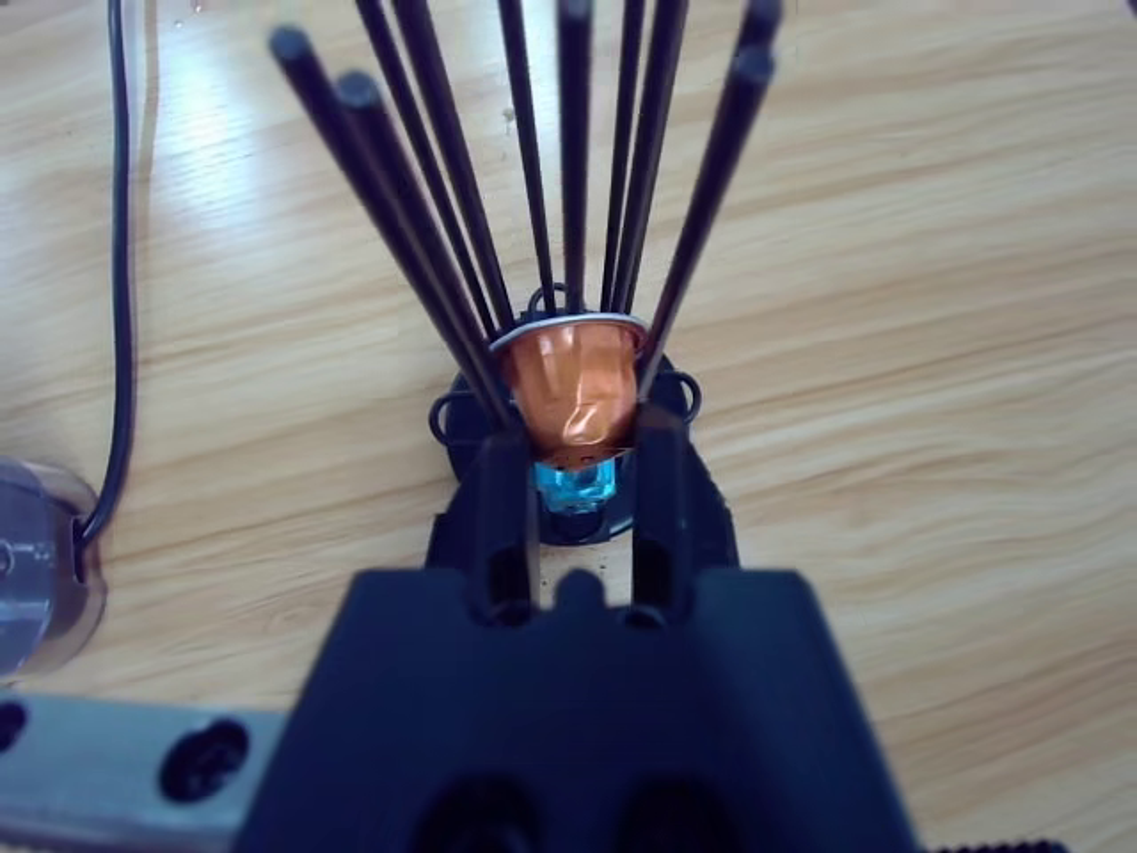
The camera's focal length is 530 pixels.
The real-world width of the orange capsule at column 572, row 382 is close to 2.6 cm.
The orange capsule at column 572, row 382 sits 10.3 cm from the camera.
